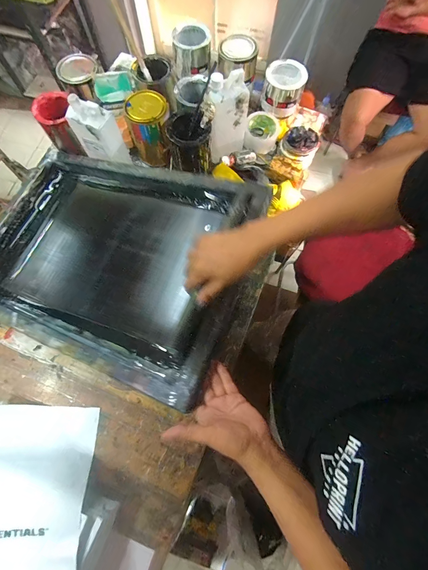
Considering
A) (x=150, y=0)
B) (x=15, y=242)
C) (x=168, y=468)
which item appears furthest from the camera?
(x=150, y=0)

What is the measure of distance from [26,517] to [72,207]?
67.1 centimetres

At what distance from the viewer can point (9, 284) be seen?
659mm

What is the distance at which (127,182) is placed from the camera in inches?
26.68

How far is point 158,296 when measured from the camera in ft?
1.815

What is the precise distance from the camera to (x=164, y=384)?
0.440m

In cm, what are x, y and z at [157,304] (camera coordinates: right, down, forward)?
(-11.7, 4.0, 54.7)

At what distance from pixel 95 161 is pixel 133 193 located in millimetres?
142

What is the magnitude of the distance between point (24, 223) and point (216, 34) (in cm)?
199.5

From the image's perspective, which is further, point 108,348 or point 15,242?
point 15,242

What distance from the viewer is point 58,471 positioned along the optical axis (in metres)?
0.530

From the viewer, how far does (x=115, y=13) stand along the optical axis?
1596 millimetres

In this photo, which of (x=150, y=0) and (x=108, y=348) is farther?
(x=150, y=0)

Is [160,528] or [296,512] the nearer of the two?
[296,512]

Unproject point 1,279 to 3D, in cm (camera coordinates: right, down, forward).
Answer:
(-54.1, -1.3, 67.6)

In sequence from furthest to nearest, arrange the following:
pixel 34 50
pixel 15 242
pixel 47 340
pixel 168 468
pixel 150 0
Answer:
pixel 150 0 → pixel 34 50 → pixel 15 242 → pixel 168 468 → pixel 47 340

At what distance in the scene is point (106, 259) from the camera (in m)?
0.608

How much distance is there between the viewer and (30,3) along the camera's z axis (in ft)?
3.848

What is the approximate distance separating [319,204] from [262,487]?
0.386 m

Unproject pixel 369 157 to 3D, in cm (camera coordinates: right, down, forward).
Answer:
(103.5, -85.0, 176.6)

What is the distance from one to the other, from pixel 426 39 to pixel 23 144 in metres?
2.769

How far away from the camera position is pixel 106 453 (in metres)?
0.574

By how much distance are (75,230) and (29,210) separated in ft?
0.578
